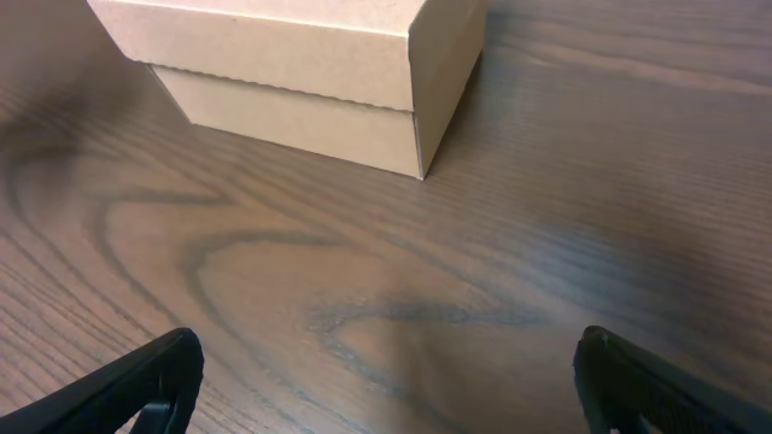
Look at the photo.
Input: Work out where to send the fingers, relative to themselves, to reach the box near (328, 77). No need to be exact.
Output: 3 centimetres to the left, 5 centimetres up, 12 centimetres forward
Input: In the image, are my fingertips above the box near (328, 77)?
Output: no
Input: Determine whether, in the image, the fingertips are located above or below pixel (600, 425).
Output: above
